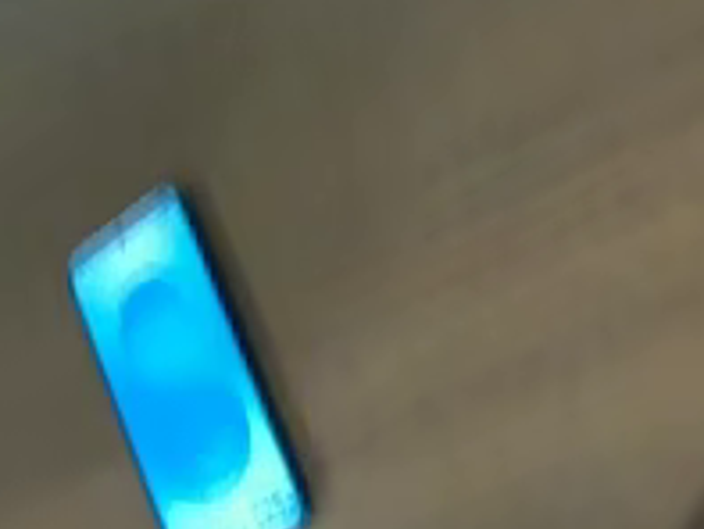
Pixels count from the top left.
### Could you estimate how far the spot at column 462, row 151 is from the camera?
Close to 0.472 m.

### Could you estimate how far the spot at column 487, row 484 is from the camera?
Close to 0.453 m.

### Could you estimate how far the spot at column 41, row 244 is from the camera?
Close to 0.600 m.

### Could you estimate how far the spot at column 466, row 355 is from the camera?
Close to 0.463 m.

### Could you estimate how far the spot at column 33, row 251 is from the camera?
Close to 0.602 m.

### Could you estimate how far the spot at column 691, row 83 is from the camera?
Close to 0.417 m.

